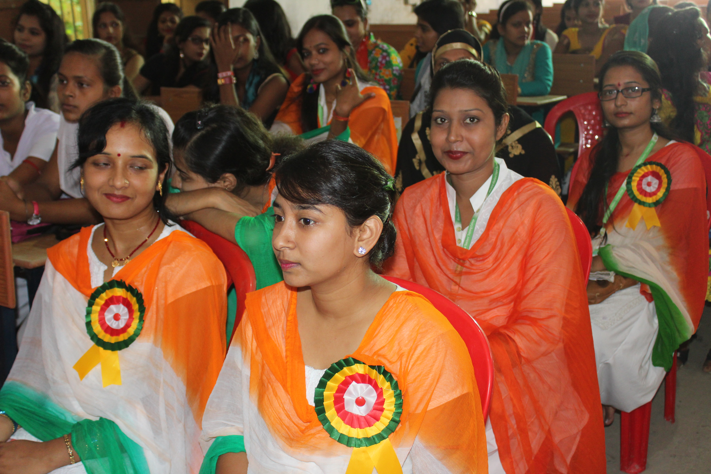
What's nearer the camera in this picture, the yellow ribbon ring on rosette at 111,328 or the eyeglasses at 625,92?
the yellow ribbon ring on rosette
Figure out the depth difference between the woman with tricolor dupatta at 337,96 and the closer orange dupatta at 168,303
about 1.06 metres
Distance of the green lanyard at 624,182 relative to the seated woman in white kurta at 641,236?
about 0.16 metres
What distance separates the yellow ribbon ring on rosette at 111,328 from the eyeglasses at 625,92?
about 1.40 metres
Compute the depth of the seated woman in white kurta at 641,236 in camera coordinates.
about 2.08 metres
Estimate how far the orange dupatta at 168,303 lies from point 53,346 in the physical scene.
about 0.27 metres
